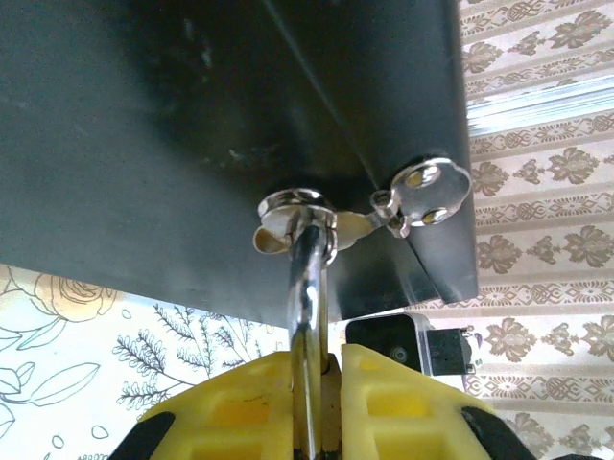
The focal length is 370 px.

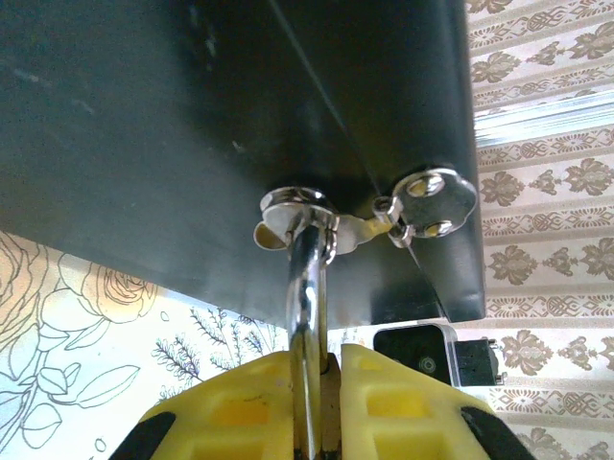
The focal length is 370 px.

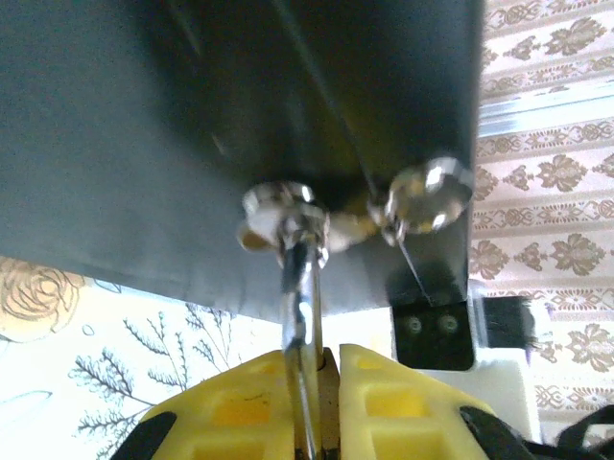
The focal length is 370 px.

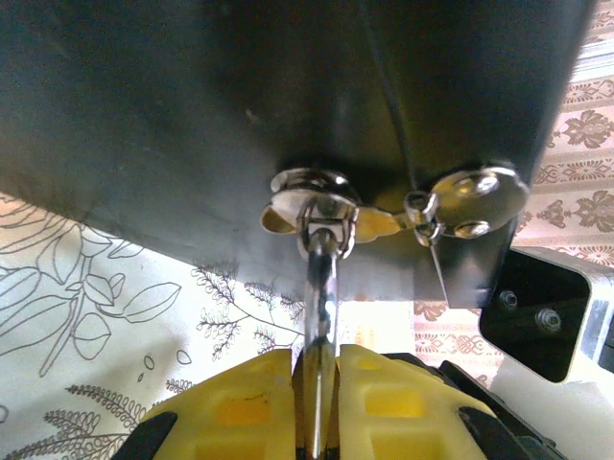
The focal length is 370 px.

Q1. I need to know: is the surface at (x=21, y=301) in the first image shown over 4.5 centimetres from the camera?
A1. yep

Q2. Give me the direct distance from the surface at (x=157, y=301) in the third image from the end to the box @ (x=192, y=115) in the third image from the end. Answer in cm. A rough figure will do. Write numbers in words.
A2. nine centimetres

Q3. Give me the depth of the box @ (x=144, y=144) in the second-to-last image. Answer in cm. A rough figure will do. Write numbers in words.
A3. six centimetres

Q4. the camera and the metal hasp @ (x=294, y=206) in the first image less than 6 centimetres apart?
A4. nope

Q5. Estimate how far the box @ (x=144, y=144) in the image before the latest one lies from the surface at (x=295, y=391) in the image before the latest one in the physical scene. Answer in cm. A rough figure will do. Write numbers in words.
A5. five centimetres

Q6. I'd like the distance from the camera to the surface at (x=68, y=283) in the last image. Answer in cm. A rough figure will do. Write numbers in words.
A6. eight centimetres

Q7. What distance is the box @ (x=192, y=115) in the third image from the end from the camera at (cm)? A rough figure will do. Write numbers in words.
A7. six centimetres

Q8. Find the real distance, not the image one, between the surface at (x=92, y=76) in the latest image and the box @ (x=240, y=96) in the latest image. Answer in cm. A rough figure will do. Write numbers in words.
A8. two centimetres

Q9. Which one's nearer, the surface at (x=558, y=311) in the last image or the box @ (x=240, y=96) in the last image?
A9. the box @ (x=240, y=96) in the last image

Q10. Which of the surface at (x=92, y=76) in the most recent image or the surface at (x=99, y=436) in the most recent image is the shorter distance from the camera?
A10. the surface at (x=92, y=76) in the most recent image

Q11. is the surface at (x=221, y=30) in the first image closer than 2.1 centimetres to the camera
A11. nope

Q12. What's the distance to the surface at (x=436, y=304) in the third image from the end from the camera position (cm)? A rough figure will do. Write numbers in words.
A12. fifteen centimetres

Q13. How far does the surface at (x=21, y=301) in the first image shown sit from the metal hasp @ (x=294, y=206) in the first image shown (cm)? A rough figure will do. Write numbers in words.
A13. eight centimetres

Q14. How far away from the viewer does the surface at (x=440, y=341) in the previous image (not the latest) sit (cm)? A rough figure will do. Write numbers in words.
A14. seventeen centimetres

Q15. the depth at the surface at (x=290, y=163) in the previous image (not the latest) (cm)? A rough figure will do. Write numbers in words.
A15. seven centimetres

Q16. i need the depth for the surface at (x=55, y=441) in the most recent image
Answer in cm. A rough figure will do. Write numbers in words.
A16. seven centimetres

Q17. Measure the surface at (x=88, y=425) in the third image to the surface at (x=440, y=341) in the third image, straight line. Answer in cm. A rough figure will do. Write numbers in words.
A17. fourteen centimetres

